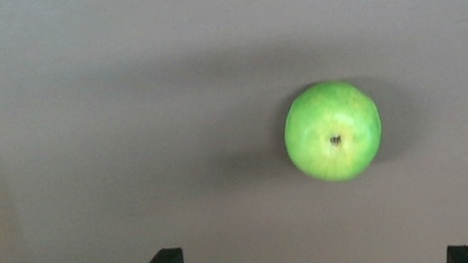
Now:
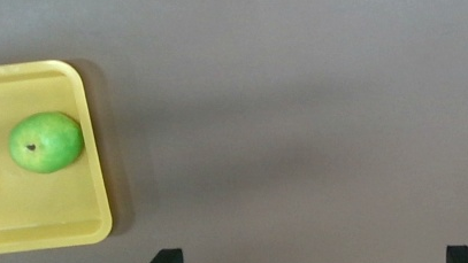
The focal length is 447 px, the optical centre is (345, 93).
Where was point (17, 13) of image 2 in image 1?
out of view
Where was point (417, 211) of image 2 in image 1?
out of view
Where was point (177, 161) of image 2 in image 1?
[48, 211]
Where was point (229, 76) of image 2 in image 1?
[118, 86]
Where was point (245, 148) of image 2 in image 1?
[149, 194]
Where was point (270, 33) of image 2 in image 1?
[180, 20]
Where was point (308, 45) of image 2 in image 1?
[241, 39]
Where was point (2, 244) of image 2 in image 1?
out of view
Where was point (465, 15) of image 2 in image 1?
out of view
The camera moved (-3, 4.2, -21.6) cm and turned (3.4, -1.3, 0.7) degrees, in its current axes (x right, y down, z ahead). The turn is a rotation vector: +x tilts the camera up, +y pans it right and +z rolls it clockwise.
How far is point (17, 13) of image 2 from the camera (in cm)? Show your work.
In image 1: out of view, so can't triangulate
Depth by eye ≈ 59.1 cm
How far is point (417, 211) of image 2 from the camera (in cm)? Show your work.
In image 1: out of view, so can't triangulate
Depth by eye ≈ 63.4 cm
